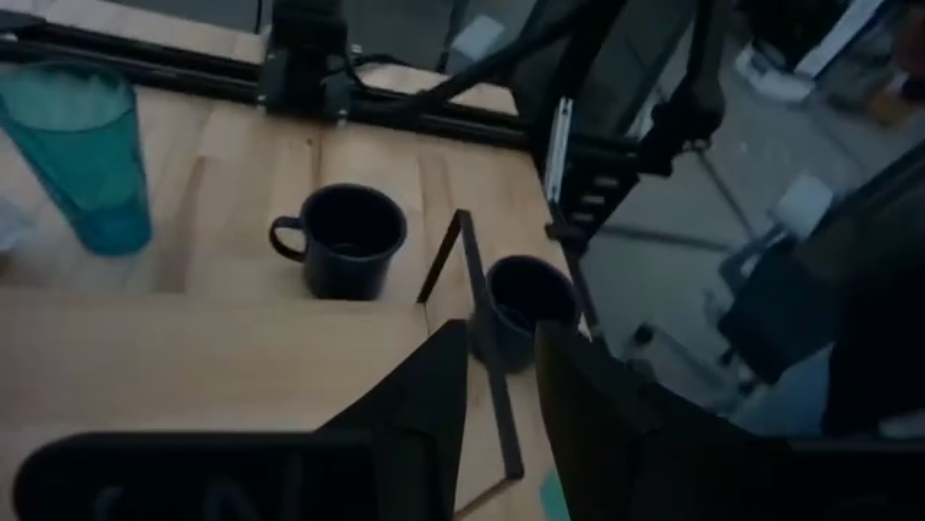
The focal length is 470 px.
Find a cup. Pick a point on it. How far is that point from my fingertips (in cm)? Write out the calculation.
Where the fingertips would meet: at (508, 346), depth ≈ 11.0 cm
Cup: at (351, 225), depth ≈ 50.1 cm
Ahead = object depth − fingertip depth = 50.1 − 11.0 = 39.1 cm
Right of the fingertips ≈ -13.2 cm
Down from the fingertips ≈ -6.2 cm
Straight-line distance = √(ahead² + right² + down²) = √(39.1² + (-13.2)² + (-6.2)²) = 41.7 cm
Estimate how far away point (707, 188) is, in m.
2.589
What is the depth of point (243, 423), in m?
0.364
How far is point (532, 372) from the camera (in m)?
0.530
